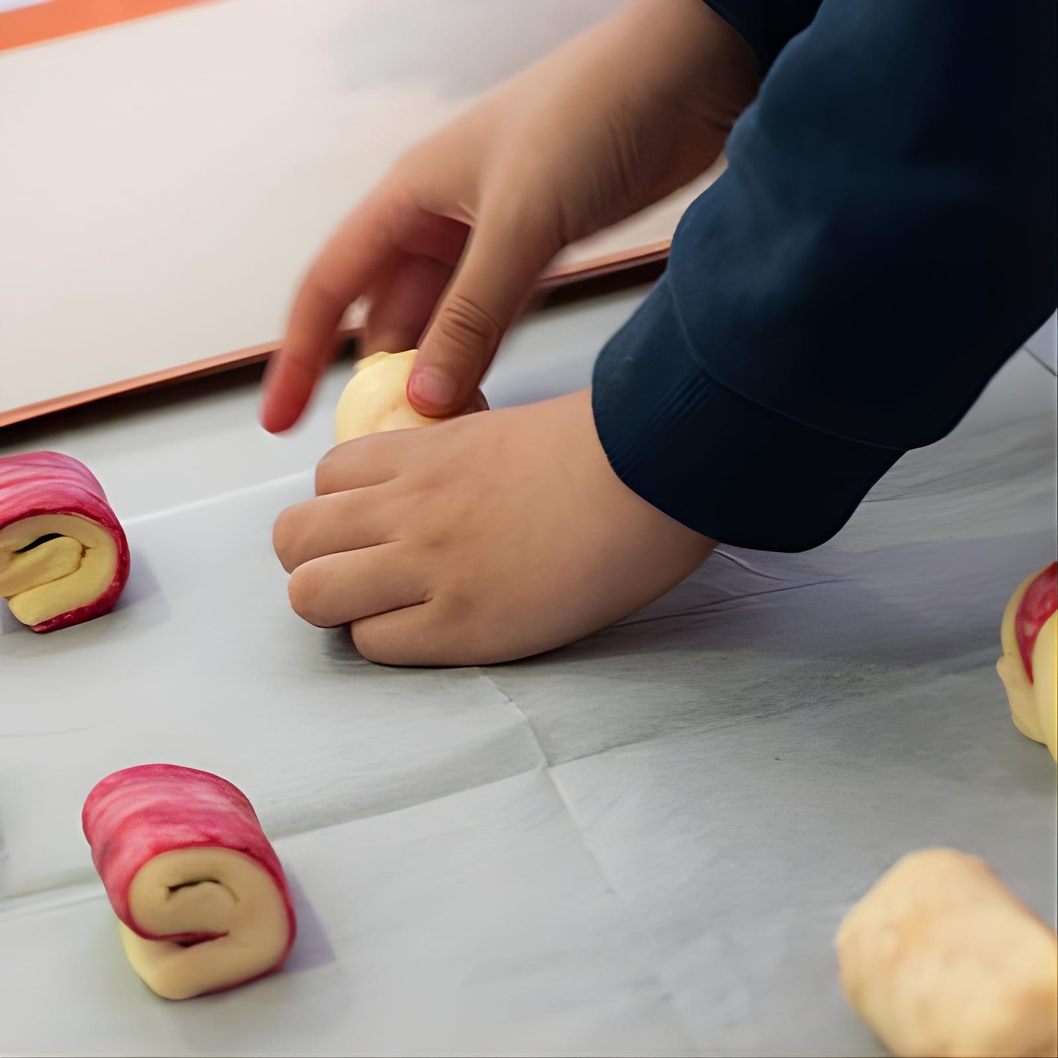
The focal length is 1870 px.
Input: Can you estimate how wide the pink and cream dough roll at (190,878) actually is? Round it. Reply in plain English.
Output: Best guess: 3 cm.
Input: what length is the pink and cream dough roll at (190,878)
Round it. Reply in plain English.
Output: About 5 cm, I think.
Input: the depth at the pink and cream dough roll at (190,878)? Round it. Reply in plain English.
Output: Approximately 34 cm.
